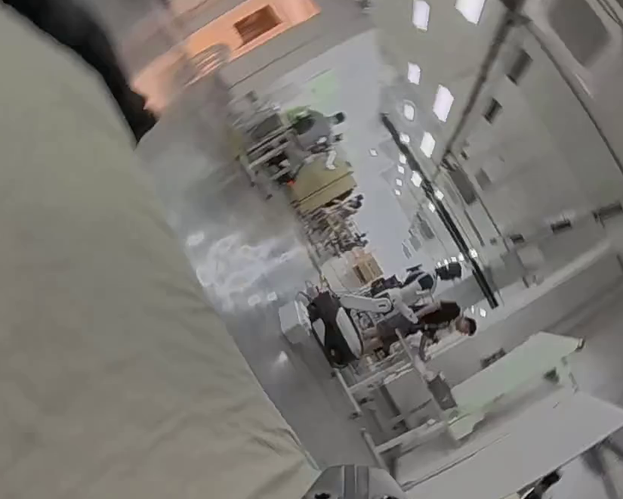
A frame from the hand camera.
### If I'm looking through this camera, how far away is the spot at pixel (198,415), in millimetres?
Somewhere near 691 millimetres.

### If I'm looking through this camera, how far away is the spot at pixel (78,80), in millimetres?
Somewhere near 830 millimetres.

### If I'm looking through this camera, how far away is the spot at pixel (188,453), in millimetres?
Somewhere near 592 millimetres.

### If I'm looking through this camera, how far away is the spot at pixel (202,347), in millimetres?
Somewhere near 860 millimetres.

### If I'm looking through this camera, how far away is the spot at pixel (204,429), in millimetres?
Somewhere near 684 millimetres.

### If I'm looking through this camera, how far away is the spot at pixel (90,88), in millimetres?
Somewhere near 879 millimetres.

